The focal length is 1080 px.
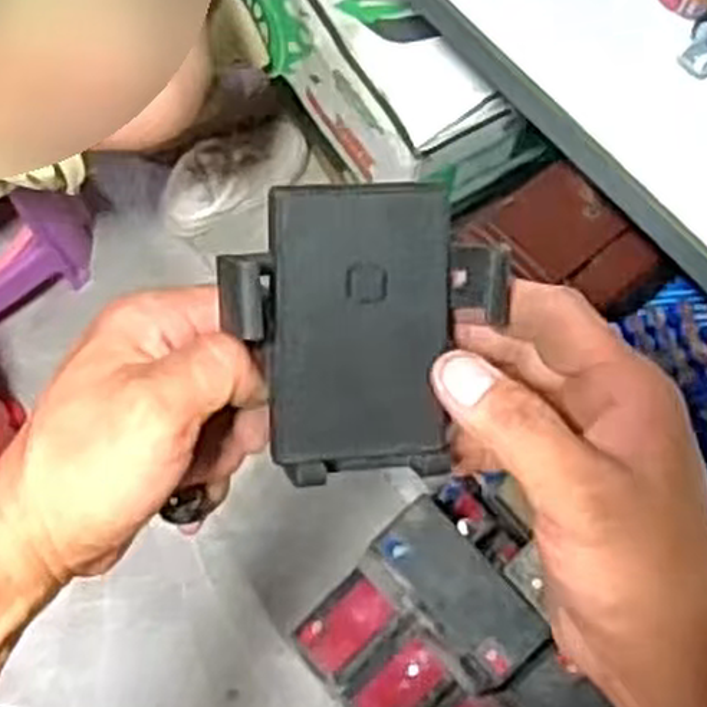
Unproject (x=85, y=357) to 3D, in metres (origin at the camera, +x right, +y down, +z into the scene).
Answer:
(-0.094, 0.001, 0.374)

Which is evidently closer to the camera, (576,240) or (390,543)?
(576,240)

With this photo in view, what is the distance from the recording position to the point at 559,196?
95.5cm

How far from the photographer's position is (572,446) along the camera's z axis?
35.6 cm

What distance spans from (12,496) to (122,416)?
4.8 cm

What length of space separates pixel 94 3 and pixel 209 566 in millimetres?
720

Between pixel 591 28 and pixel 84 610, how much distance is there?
0.95m

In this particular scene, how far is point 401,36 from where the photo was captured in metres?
1.16

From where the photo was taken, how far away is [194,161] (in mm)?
1529

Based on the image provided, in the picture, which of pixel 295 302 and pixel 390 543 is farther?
pixel 390 543

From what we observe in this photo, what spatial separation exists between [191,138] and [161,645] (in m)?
0.71

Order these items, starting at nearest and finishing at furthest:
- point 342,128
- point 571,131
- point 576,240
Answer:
point 571,131
point 576,240
point 342,128

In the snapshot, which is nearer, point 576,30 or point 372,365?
point 372,365

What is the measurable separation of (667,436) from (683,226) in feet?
1.54

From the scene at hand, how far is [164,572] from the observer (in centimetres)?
141.1

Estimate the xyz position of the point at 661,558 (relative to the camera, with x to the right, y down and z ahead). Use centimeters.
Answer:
(9.5, 6.3, 35.4)

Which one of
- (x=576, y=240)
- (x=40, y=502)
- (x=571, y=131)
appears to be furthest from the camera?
(x=576, y=240)

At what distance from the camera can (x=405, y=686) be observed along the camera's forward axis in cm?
122.7

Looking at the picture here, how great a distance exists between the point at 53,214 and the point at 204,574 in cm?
52.1

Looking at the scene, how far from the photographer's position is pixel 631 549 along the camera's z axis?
34.8cm

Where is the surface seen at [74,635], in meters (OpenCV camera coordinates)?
(-0.356, 0.354, 1.388)

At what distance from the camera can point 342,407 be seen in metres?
0.39

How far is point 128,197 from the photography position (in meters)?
1.56
